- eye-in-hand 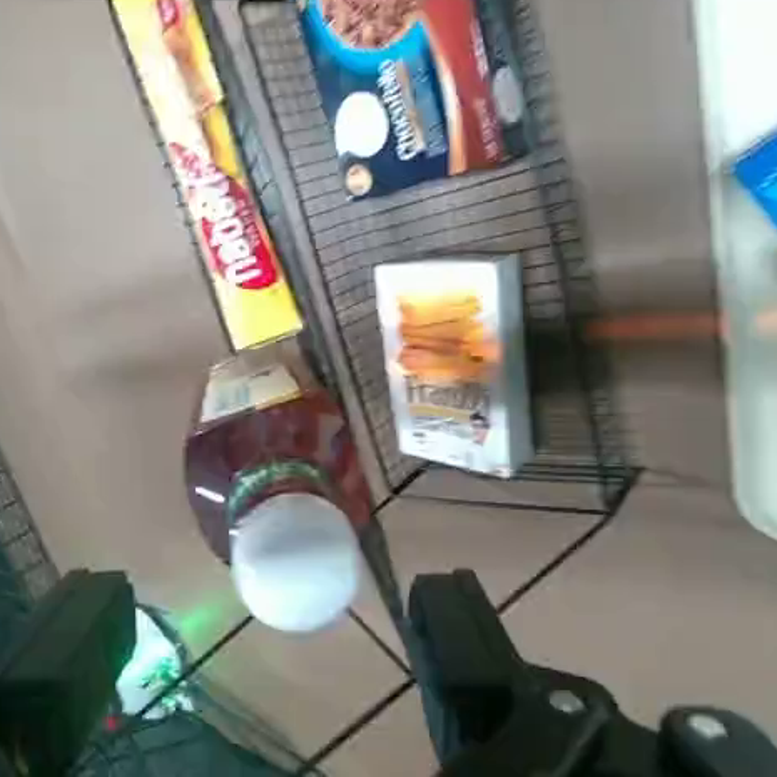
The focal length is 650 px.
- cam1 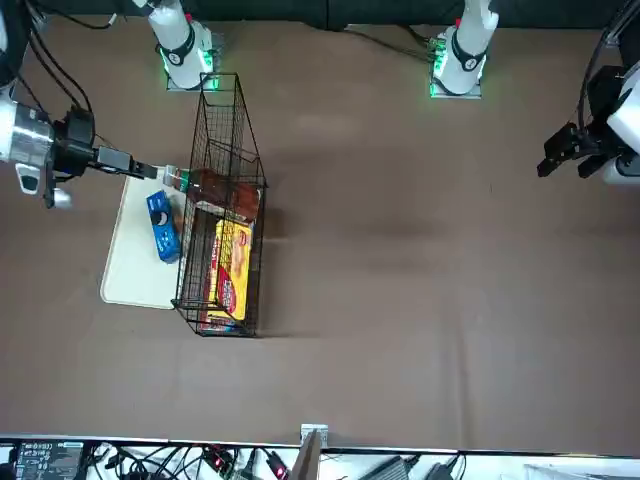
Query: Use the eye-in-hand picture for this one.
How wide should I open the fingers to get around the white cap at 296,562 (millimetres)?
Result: Around 41 millimeters, I'd say.
